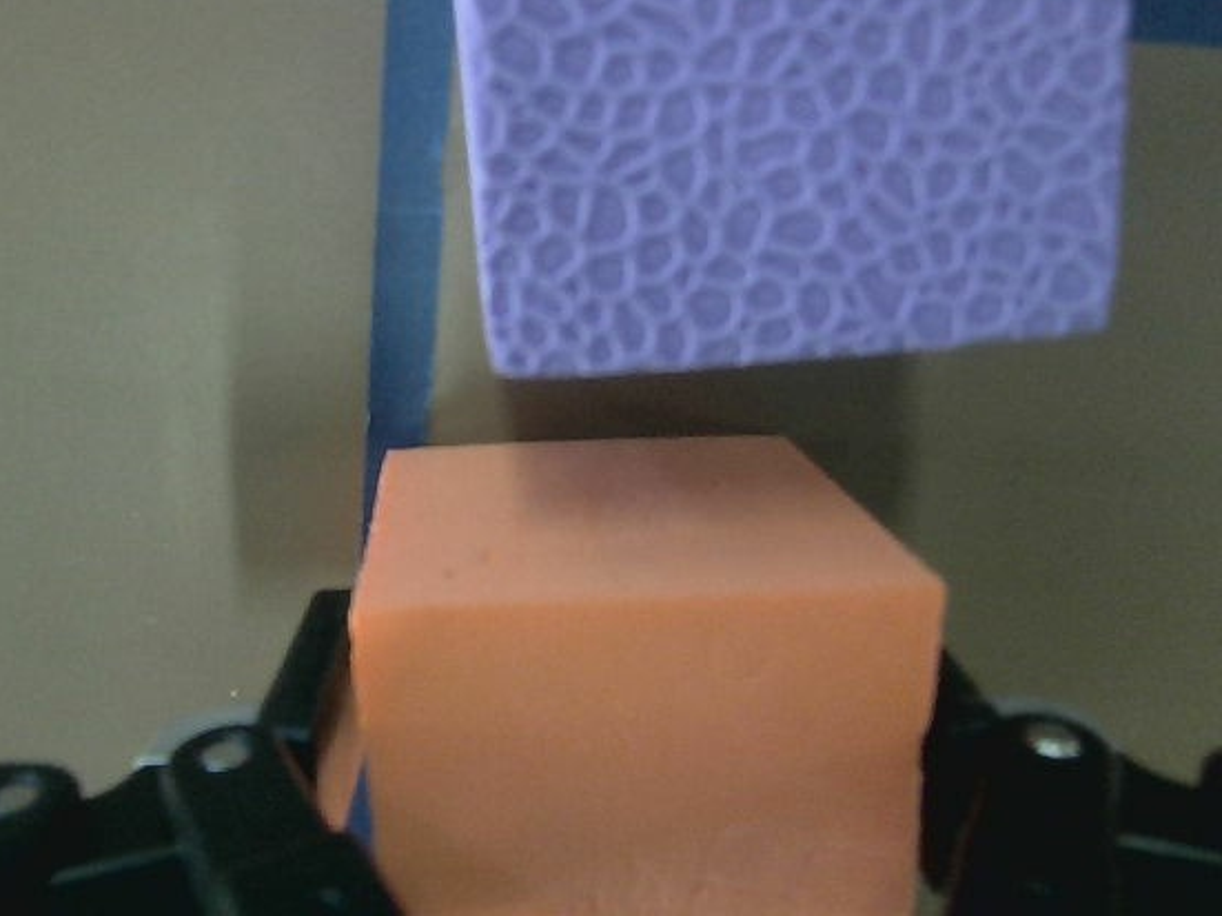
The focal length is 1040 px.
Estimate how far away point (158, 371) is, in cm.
15.9
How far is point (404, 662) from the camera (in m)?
0.110
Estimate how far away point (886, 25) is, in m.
0.090
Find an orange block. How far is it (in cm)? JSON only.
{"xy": [644, 653], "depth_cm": 11.1}
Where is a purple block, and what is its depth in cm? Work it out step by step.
Location: (792, 96)
Endpoints: (466, 114), (1125, 114)
Size in the image = 1125 - 466 = 659 px
Actual size ≈ 5.9 cm
Distance = focal length · actual size / size in the image = 1040 · 5.9 / 659 = 9.3 cm
